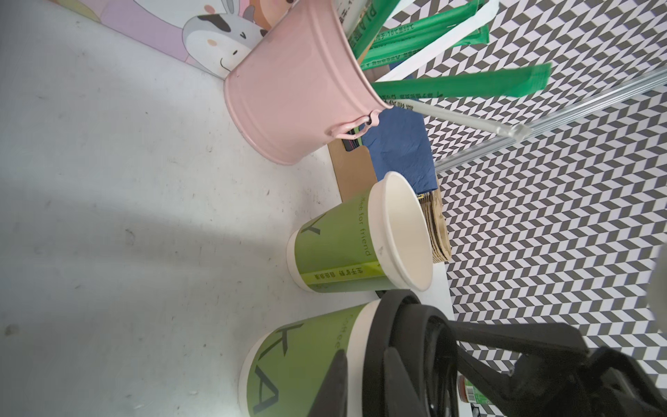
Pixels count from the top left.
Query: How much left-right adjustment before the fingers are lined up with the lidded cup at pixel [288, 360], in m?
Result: 0.039 m left
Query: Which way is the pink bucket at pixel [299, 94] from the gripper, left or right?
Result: left
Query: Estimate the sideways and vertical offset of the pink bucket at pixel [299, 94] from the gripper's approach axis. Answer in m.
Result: 0.041 m left; 0.090 m up
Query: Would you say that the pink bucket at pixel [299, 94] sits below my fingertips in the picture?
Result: no
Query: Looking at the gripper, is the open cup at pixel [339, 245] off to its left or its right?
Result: left
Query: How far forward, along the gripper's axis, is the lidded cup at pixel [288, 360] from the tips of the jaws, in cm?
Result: 2.8 cm
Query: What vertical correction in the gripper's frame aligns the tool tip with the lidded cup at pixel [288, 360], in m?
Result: 0.044 m down
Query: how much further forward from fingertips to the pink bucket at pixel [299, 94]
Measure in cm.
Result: 14.0 cm
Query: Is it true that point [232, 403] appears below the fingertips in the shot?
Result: yes
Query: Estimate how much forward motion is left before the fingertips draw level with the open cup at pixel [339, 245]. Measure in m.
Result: 0.095 m
